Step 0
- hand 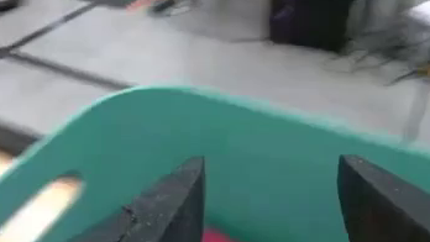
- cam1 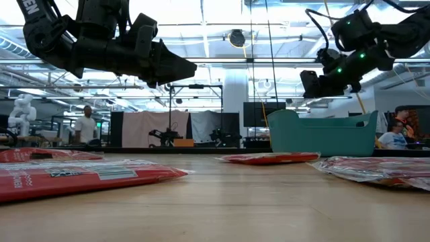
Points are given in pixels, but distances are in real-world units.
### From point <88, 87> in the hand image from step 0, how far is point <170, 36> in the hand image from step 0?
about 0.63 m

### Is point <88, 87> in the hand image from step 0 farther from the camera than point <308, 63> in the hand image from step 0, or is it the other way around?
point <308, 63> in the hand image from step 0

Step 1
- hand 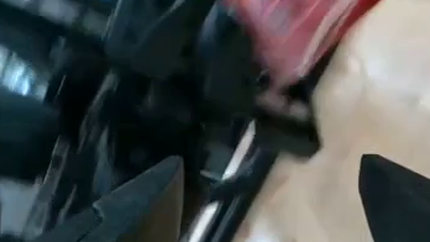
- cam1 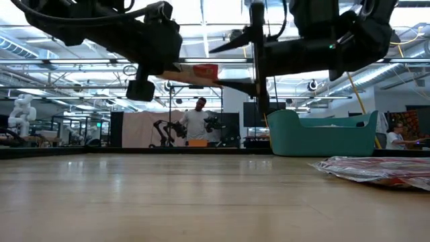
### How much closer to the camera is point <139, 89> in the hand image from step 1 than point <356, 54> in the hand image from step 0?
1.98 m

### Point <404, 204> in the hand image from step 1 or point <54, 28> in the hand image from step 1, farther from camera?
point <54, 28> in the hand image from step 1

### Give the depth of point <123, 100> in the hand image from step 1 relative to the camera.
about 0.20 m

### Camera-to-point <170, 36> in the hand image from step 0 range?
about 2.24 m

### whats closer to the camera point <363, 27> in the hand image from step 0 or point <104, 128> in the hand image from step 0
point <104, 128> in the hand image from step 0

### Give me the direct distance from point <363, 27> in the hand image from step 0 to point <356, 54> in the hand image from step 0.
about 0.20 m

